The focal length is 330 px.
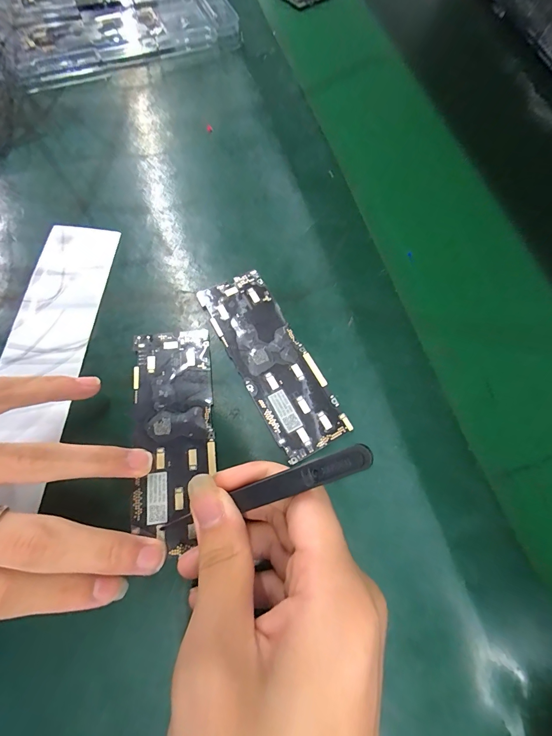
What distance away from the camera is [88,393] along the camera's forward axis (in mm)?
179

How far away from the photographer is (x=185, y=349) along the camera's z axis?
207mm

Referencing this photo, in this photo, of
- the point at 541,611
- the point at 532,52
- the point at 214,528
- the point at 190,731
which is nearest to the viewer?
the point at 190,731

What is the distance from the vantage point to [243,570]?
12.7 centimetres

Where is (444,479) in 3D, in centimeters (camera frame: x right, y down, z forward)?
(9.8, 6.5, 19.1)

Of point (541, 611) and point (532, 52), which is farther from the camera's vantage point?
point (532, 52)

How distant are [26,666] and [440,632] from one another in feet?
0.64

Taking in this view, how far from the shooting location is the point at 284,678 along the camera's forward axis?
98mm

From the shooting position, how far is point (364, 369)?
21.2cm

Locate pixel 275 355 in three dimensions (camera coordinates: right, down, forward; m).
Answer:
(0.000, -0.008, 0.211)

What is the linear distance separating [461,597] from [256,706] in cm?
12.6

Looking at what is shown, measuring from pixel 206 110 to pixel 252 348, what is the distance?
0.22 meters

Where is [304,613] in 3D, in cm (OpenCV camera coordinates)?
(0.9, 7.9, 10.6)

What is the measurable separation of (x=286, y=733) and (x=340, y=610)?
33 millimetres

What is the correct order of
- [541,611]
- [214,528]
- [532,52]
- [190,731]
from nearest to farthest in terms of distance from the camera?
[190,731] < [214,528] < [541,611] < [532,52]

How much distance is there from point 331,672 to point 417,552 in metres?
0.10

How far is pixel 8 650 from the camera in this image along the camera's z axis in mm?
149

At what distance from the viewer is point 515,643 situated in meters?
0.16

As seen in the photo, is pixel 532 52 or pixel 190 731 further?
pixel 532 52

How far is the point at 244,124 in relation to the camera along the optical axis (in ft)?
0.89

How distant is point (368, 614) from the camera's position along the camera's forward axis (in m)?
0.10

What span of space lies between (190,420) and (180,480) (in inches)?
1.30

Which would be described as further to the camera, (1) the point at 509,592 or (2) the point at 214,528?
(1) the point at 509,592
